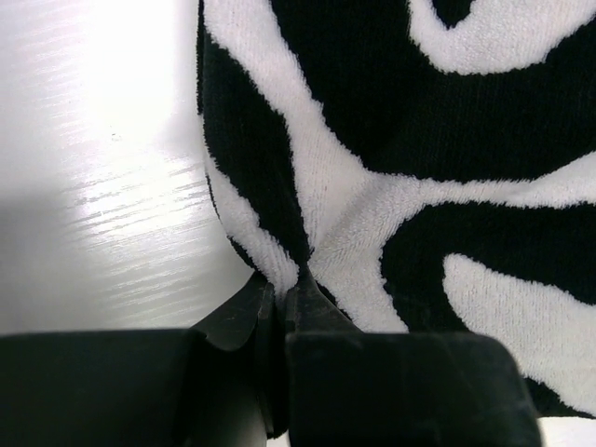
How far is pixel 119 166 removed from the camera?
0.140m

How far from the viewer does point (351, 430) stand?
0.029 metres

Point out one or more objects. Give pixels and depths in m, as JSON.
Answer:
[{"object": "cloth", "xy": [419, 140], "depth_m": 0.139}]

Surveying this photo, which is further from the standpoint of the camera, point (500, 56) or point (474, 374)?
point (500, 56)

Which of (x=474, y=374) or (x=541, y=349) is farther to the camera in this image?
(x=541, y=349)

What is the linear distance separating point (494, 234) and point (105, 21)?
17.7 centimetres

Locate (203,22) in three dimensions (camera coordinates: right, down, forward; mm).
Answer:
(-31, -65, 115)

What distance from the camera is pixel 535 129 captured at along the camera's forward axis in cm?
14.5

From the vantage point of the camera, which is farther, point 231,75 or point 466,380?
point 231,75

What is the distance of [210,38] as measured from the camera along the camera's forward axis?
0.116m

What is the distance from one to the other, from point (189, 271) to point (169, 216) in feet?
0.078

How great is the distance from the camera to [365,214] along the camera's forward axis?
0.140m

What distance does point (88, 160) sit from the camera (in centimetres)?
13.8

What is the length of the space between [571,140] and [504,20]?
0.055 meters

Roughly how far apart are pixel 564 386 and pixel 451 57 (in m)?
0.160

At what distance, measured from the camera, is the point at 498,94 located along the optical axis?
14.1 cm

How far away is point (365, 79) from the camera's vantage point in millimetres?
133

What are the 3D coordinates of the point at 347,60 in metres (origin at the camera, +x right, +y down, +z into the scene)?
(0.017, -0.061, 0.131)
